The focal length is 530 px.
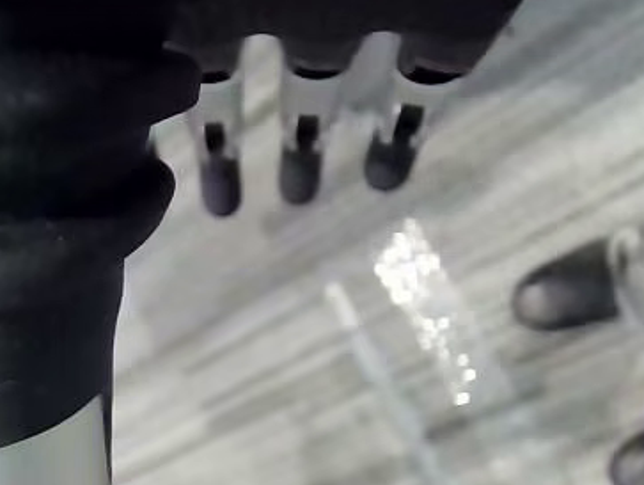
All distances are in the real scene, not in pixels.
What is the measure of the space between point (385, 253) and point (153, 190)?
1.723ft

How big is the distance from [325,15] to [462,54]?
34 millimetres

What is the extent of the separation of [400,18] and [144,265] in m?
0.63

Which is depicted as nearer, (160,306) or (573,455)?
(573,455)

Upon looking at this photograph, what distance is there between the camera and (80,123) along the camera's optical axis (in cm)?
4.3

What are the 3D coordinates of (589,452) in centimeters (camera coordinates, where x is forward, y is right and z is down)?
(52.4, 24.6, 19.6)

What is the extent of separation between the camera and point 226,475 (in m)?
0.63

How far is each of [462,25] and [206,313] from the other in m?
0.59

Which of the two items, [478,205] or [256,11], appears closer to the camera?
[256,11]

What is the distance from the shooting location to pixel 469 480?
21.60 inches

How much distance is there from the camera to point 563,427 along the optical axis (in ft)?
1.74

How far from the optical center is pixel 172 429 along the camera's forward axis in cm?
64.9

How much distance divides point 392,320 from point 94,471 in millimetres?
516

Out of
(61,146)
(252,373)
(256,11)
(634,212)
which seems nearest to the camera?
(61,146)

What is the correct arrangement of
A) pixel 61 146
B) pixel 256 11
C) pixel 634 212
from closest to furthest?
1. pixel 61 146
2. pixel 256 11
3. pixel 634 212

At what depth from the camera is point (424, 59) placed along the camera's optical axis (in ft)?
0.33

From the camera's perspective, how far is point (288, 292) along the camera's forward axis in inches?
23.82

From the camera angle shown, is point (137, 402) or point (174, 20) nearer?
point (174, 20)

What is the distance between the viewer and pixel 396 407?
569mm

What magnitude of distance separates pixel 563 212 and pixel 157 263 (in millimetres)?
452

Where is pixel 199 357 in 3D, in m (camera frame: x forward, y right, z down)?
(0.639, -0.151, 0.143)

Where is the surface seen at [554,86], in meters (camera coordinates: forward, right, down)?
(0.538, 0.215, -0.145)

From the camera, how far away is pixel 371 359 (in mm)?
578
